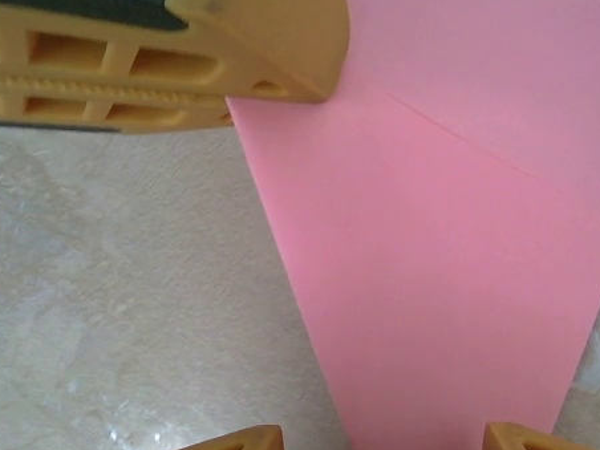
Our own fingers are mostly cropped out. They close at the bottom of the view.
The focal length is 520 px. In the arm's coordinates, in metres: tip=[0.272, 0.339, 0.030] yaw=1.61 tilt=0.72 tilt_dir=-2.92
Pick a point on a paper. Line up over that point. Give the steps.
Paper: at (490, 236)
Where the gripper would land: (397, 439)
Error right in the image ≈ 0.021 m
Error up in the image ≈ 0.041 m
Image right, in the arm's axes = (cos(yaw), sin(yaw)) = (cos(1.61), sin(1.61)) = (-0.039, 0.999)
Image up, in the arm's axes = (-sin(yaw), cos(yaw)) = (-0.999, -0.039)
Move = error right · image right + error up · image up = 0.021 · (-0.039, 0.999) + 0.041 · (-0.999, -0.039) = (-0.042, 0.019) m
Goal = tip + move = (0.272, 0.339) + (-0.042, 0.019) = (0.230, 0.358) m
Distance to move = √((-0.042)² + 0.019²) = 0.046 m
Lined up already (within 0.02 m)? 0.046 ≥ 0.02, so no
